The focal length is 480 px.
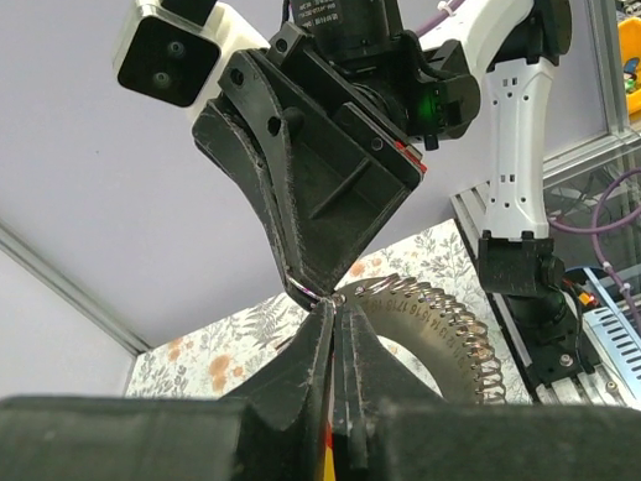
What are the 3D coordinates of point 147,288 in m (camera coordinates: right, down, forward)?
(-0.345, 0.098, 0.979)

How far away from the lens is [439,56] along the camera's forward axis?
344mm

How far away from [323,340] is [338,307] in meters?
0.03

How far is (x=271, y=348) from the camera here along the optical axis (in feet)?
2.73

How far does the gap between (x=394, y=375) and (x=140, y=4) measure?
0.721 ft

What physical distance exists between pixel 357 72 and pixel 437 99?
0.06 m

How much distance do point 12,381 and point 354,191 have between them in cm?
80.5

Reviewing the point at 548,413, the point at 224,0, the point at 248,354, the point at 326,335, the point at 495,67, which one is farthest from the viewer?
the point at 248,354

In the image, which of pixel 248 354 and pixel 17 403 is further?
pixel 248 354

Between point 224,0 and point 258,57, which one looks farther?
point 224,0

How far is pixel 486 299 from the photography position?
67.2 cm

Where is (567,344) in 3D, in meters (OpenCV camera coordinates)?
(0.293, 0.123, 0.551)

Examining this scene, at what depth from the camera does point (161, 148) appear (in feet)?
2.62

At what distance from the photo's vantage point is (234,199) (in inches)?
33.88

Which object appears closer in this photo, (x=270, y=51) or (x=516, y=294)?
(x=270, y=51)

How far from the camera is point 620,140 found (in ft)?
2.51

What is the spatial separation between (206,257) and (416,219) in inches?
16.10

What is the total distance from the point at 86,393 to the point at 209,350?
0.24m

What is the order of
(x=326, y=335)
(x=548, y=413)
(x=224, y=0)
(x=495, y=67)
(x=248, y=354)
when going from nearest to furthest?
1. (x=548, y=413)
2. (x=326, y=335)
3. (x=495, y=67)
4. (x=224, y=0)
5. (x=248, y=354)

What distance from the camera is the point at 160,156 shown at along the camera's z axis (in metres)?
0.81

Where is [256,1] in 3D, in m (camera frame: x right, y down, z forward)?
(-0.087, -0.327, 0.670)

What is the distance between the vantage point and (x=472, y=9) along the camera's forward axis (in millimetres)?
404

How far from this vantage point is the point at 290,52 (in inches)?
8.81
